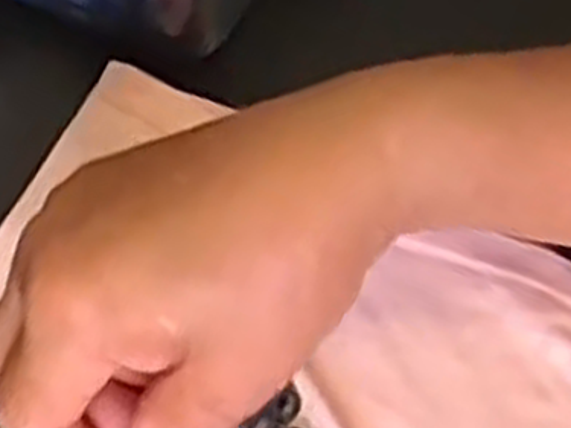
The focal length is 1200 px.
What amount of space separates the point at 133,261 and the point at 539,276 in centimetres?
14.8

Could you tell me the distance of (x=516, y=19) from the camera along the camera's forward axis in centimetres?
66.6

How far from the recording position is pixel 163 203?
0.920 feet

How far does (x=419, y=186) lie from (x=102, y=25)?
0.181m

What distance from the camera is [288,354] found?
282 millimetres

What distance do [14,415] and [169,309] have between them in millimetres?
53

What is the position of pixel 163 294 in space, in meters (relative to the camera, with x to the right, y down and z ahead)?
(-0.028, 0.018, 0.271)

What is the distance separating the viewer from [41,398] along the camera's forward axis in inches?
11.21

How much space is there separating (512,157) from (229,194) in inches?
2.74

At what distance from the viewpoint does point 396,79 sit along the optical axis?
30.4cm

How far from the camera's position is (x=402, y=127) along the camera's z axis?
0.288 m

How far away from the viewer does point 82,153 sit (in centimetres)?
38.7

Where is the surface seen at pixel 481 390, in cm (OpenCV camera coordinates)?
(5.5, 5.0, 35.6)

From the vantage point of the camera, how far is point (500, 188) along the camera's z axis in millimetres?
296

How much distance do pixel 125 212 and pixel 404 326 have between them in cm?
11.7

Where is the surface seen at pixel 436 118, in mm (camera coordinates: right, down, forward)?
(36, -23, 293)

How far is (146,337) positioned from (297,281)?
37 millimetres

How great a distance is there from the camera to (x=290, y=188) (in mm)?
279
